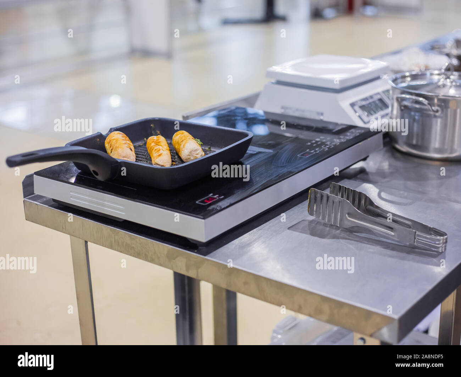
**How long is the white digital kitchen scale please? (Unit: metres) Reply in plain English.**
Somewhere around 0.29 m.

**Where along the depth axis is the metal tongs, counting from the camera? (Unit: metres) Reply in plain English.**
About 1.36 m from the camera.

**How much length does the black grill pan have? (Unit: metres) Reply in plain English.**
My estimate is 0.41 m.

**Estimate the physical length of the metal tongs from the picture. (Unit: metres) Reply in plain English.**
I'd put the metal tongs at 0.24 m.

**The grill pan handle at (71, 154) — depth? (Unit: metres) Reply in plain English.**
Approximately 1.30 m.

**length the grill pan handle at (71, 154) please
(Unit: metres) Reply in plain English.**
0.18 m or so.

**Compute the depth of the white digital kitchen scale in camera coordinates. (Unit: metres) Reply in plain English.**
It's 1.83 m away.

